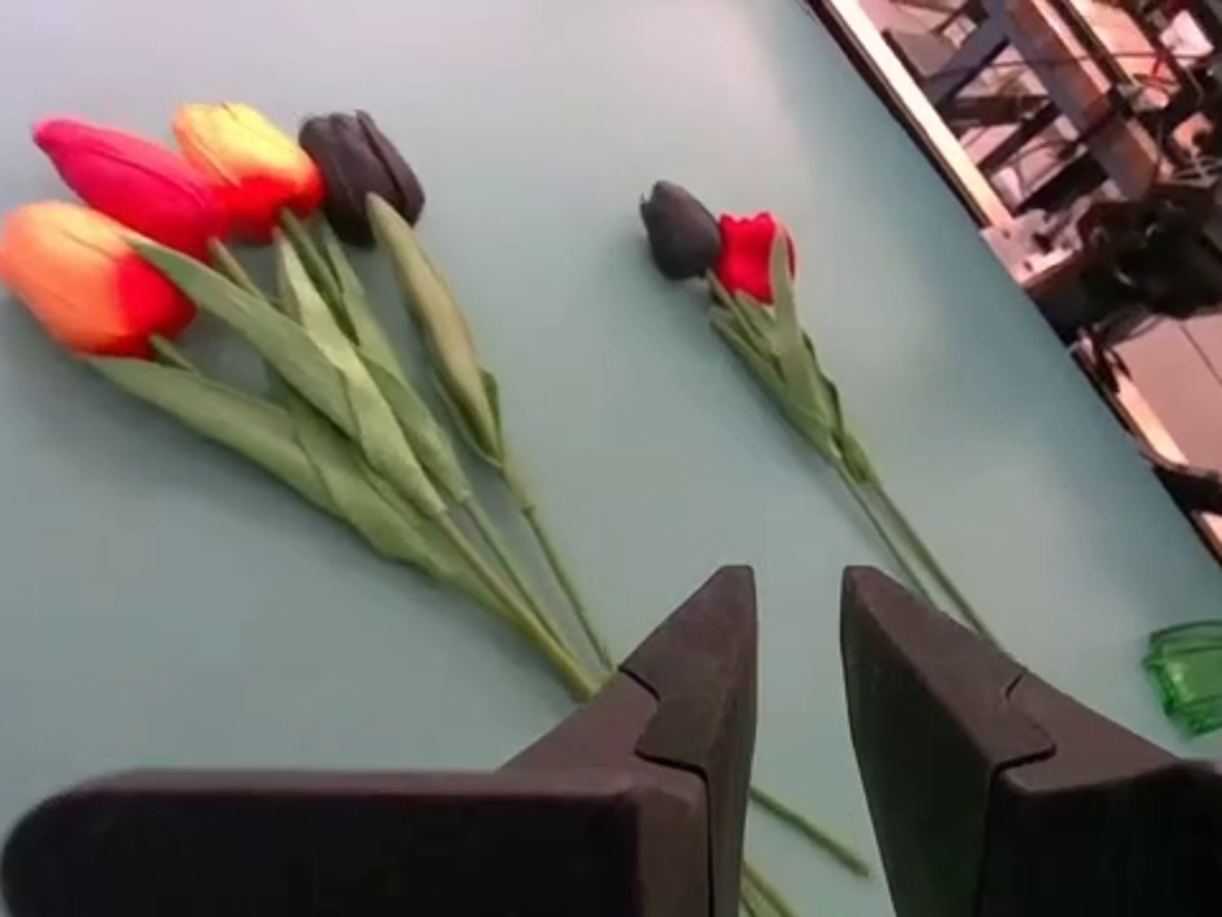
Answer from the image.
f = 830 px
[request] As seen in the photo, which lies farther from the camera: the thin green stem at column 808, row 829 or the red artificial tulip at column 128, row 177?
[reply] The thin green stem
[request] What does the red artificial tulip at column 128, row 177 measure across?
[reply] 2.3 centimeters
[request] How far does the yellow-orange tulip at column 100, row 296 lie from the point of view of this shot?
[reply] 21.0 centimeters
